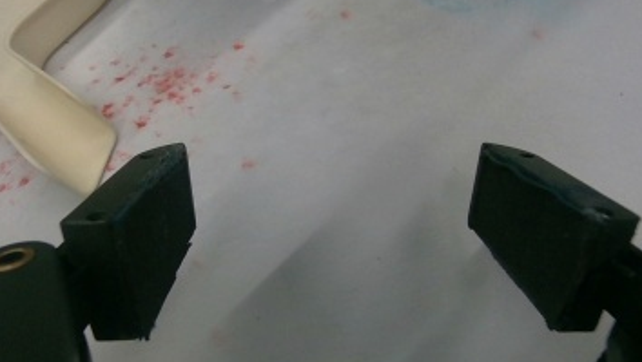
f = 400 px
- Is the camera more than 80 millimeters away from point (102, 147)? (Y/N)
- Y
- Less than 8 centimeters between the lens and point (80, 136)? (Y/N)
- N
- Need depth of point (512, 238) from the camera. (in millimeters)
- Estimated at 88 millimeters.
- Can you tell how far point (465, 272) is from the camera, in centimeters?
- 10.9 centimeters from the camera.
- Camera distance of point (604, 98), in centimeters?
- 12.5 centimeters or so.
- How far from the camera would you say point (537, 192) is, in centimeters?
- Close to 8.0 centimeters.
